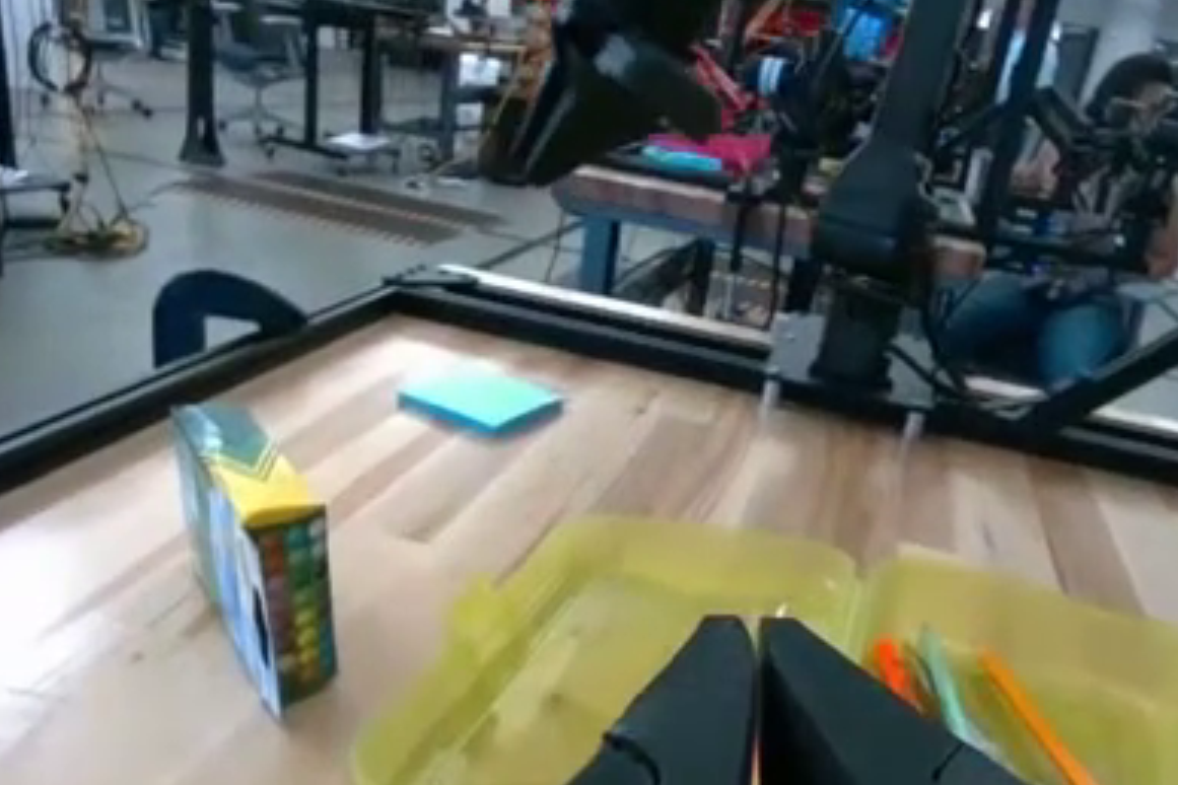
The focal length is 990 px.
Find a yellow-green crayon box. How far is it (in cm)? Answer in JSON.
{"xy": [257, 518], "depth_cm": 31.3}
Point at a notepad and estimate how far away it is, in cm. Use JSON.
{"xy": [479, 400], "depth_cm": 61.9}
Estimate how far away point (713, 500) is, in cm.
55.2
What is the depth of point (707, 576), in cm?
47.4
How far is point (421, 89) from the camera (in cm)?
494.9
